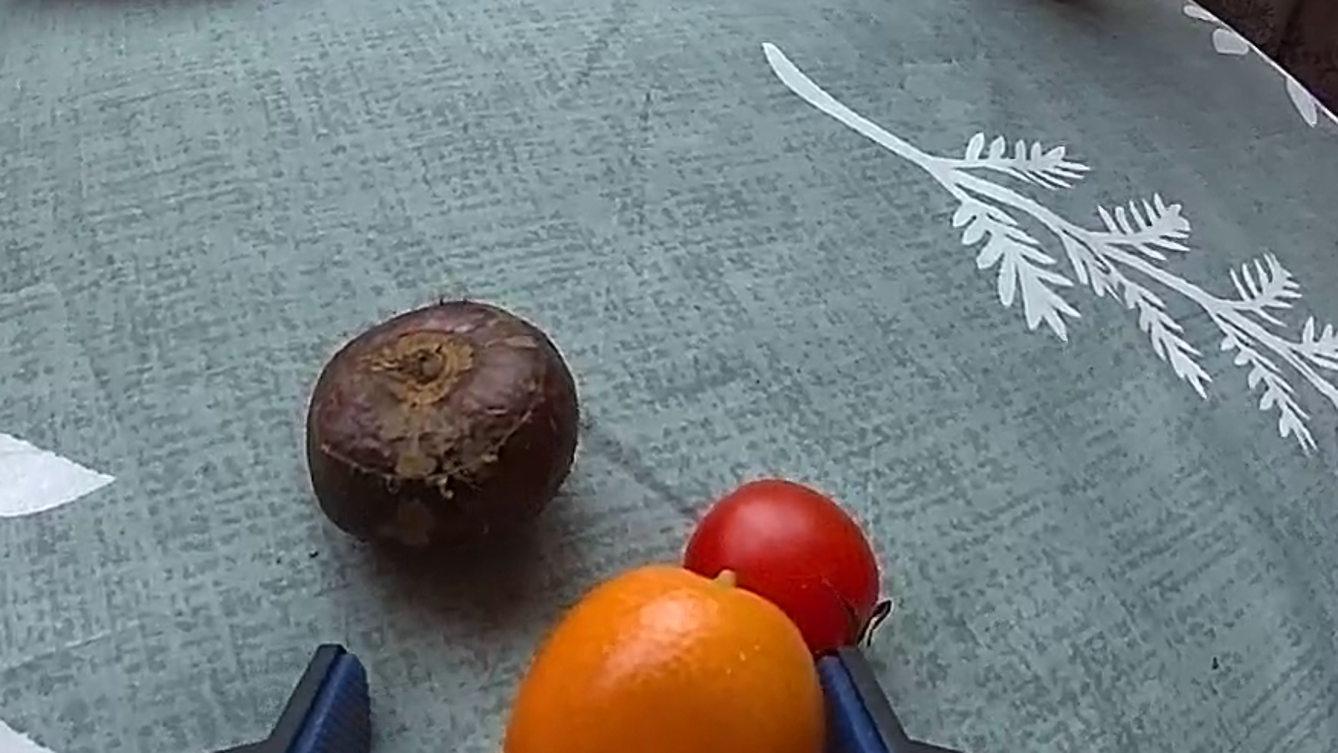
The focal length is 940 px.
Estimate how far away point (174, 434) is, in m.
0.14
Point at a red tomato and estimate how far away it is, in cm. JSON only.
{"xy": [782, 538], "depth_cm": 12.2}
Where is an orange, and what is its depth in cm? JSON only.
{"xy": [671, 724], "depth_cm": 9.1}
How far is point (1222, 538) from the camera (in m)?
0.15
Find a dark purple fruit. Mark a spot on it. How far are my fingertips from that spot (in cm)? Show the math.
Where the fingertips would meet: pixel (580, 679), depth ≈ 13.1 cm
Dark purple fruit: pixel (442, 420), depth ≈ 12.6 cm
Ahead = object depth - fingertip depth = 12.6 - 13.1 = -0.5 cm
Right of the fingertips ≈ -1.9 cm
Down from the fingertips ≈ -3.7 cm
Distance = √(ahead² + right² + down²) = √((-0.5)² + (-1.9)² + (-3.7)²) = 4.2 cm
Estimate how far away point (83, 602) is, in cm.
12.4
